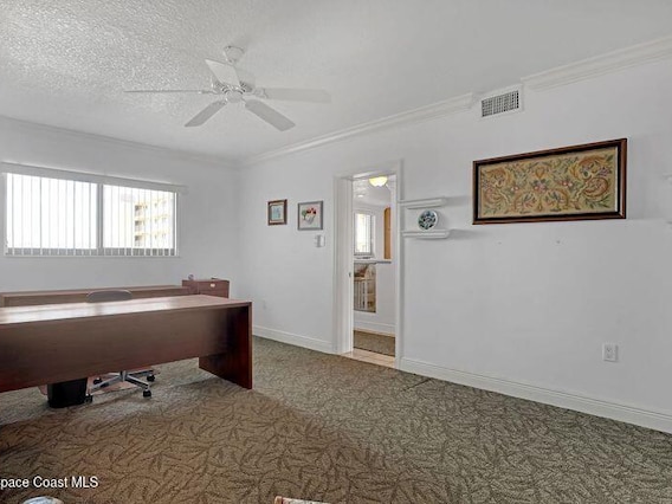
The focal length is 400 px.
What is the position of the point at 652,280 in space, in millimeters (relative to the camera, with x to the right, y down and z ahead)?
(2099, 193, 2738)

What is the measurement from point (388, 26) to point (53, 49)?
2.19m

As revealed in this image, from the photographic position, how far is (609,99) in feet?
9.50

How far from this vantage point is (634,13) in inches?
92.0

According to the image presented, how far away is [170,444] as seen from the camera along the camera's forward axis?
238 cm

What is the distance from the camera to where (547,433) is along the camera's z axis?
2625 mm

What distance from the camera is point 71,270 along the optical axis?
448 centimetres

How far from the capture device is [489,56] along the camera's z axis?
2806 millimetres

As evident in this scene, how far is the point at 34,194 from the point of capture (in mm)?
4273

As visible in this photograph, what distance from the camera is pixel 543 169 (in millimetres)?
3158

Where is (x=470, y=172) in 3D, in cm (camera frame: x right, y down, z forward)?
(118, -70, 357)

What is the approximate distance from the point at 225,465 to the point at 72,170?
3.95m

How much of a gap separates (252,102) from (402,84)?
126cm

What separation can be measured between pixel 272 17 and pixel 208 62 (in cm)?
45

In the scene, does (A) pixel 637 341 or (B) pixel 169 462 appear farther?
(A) pixel 637 341

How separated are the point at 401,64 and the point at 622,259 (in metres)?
2.06

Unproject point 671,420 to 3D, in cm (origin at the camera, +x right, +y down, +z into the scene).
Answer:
(215, 108, 265)

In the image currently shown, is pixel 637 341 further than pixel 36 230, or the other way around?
pixel 36 230

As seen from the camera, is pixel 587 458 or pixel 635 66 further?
pixel 635 66

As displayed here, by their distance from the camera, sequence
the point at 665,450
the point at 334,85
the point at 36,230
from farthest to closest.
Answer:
the point at 36,230 > the point at 334,85 > the point at 665,450

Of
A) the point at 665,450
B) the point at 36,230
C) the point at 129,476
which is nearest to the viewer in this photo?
the point at 129,476

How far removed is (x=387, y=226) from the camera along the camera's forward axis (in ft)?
30.8

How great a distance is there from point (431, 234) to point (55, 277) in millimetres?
4088
